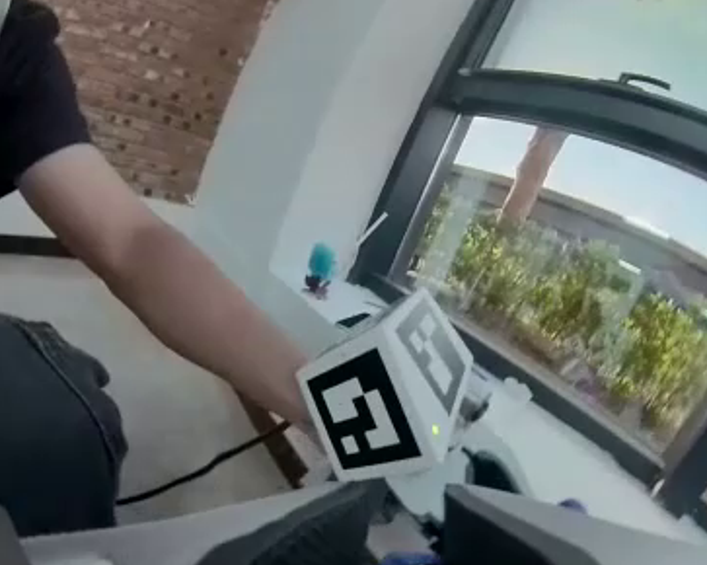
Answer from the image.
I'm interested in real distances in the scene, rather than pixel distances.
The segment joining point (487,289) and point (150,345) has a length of 104.4 cm.
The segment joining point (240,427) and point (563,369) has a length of 80.3 cm.
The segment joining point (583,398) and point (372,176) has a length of 75.1 cm.
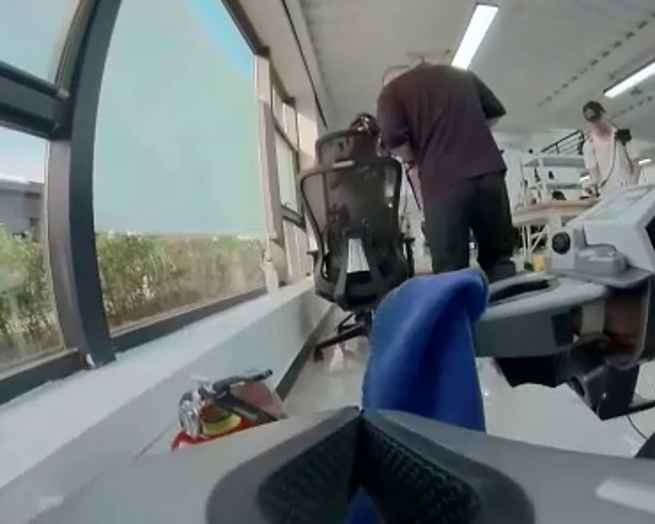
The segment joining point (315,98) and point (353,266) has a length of 295.3 cm.
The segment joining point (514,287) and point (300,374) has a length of 131.5 cm.
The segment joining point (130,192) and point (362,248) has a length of 97.2 cm.
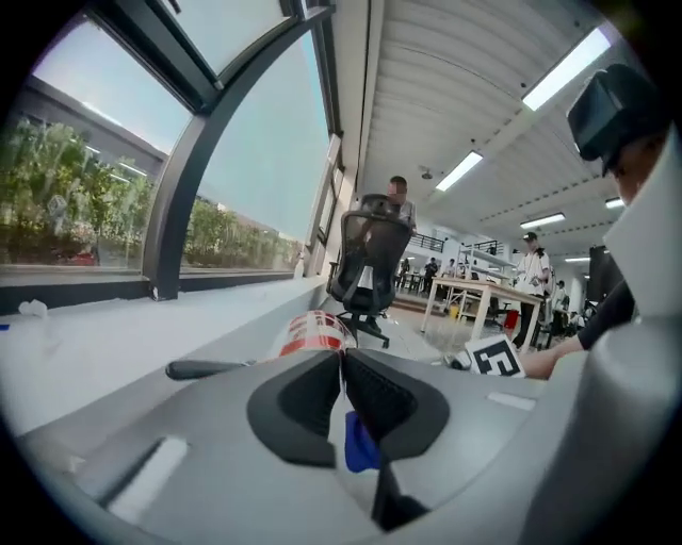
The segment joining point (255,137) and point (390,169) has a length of 324.1 cm.
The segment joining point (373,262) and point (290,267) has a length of 91.2 cm.
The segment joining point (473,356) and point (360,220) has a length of 104.5 cm.
